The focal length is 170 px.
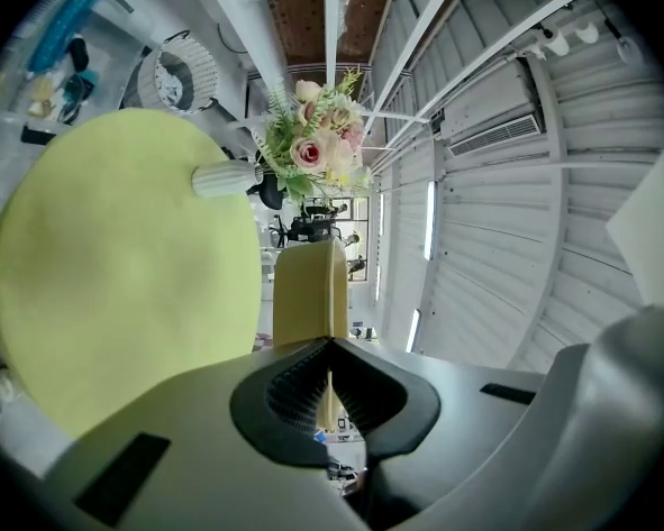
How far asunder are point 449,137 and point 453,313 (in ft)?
9.116

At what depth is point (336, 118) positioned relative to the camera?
6.20 inches

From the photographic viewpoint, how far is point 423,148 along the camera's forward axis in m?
2.975

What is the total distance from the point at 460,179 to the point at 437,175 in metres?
0.441

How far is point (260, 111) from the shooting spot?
61.32 inches

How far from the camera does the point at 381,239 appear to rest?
207.41 inches

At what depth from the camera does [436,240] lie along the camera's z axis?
2.846 meters

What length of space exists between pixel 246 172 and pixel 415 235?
13.769 ft

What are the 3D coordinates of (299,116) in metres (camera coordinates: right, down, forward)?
(-0.036, -0.169, 0.152)

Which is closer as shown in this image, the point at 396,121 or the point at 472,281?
the point at 396,121

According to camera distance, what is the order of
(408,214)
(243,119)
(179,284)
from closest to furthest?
(179,284), (243,119), (408,214)

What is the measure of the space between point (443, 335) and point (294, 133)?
3659mm

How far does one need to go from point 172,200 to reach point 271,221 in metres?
2.835

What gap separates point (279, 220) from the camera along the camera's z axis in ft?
9.732

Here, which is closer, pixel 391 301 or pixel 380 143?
pixel 380 143

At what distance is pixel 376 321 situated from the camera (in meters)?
5.128

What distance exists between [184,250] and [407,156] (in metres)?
4.997

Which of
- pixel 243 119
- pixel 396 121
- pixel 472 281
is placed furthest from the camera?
pixel 472 281

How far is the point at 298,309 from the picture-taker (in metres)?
0.117

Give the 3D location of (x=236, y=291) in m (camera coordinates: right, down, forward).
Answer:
(-0.265, 0.074, 0.433)

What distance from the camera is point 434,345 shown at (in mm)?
3003

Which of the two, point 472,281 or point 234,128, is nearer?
point 234,128

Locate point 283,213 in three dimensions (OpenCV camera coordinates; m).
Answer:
(-1.044, -1.121, 3.502)
